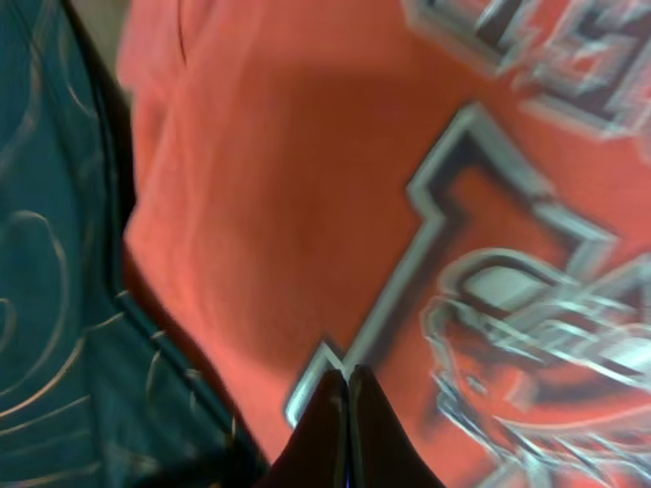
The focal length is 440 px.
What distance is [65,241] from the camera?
15.7 centimetres

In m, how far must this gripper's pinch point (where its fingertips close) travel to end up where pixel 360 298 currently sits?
0.04

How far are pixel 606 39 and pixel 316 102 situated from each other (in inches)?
2.97

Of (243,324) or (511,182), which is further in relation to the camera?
(243,324)

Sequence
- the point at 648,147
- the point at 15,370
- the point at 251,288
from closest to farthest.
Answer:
the point at 648,147
the point at 251,288
the point at 15,370

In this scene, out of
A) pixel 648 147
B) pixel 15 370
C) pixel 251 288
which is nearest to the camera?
pixel 648 147

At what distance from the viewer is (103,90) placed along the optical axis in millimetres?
154

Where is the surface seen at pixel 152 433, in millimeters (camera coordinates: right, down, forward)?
(-58, 63, 150)

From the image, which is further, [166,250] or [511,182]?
[166,250]

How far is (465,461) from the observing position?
0.12 m

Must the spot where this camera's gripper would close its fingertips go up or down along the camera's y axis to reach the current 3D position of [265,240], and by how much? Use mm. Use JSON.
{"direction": "up", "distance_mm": 35}

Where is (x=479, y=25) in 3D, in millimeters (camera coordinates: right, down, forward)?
(39, -55, 108)

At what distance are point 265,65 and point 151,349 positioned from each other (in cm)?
9.9

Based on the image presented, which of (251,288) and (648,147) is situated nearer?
(648,147)

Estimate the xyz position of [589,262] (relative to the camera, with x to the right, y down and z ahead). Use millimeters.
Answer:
(69, 5, 111)

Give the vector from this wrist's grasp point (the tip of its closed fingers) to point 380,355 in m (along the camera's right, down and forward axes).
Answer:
(0.011, -0.003, 0.028)

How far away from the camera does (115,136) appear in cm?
15.3

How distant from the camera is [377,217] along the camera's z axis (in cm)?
12.1

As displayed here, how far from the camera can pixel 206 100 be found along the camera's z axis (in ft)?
0.43

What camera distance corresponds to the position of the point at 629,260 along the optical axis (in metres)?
0.11

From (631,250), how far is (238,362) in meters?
0.12

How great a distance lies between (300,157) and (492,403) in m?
0.09

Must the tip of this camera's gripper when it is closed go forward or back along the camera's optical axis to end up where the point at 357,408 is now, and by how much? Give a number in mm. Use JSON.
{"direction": "back", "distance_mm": 18}

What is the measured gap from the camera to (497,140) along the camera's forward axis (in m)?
0.11

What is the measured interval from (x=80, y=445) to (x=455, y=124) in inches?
6.36

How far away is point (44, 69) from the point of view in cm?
15.9

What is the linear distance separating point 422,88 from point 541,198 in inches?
1.67
